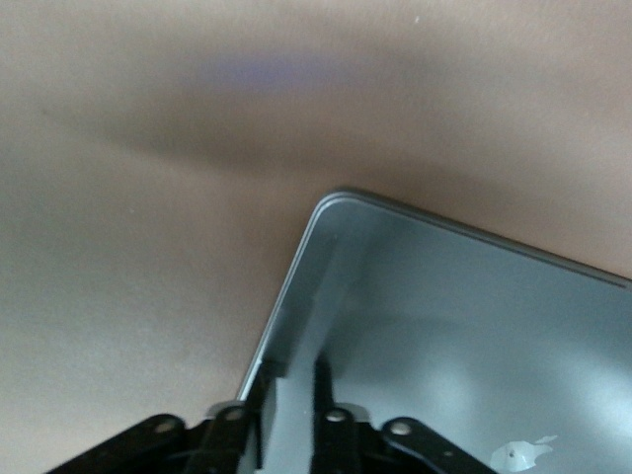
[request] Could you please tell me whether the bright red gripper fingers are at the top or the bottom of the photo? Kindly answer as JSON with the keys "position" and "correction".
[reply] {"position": "bottom", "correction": "The gripper fingers are black, not bright red."}
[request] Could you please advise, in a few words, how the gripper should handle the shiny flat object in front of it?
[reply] Grip the edge gently; avoid scratching.
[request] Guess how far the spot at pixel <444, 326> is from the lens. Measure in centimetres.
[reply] 15.9
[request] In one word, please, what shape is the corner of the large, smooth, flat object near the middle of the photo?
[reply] Rounded
